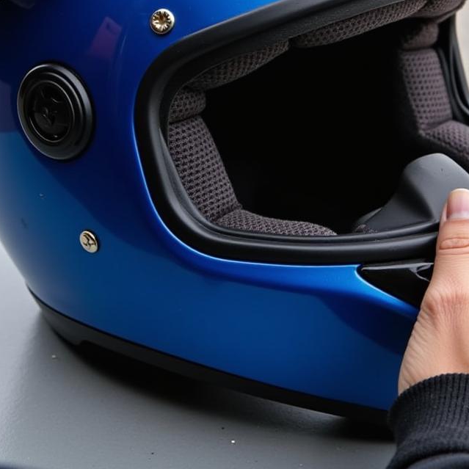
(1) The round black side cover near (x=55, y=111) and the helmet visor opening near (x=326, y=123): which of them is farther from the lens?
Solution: The helmet visor opening
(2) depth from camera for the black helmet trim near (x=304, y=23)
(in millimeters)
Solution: ~673 mm
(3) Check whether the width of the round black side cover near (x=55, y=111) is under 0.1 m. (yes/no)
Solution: Yes
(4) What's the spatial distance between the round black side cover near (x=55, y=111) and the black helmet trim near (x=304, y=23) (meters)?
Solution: ~0.114 m
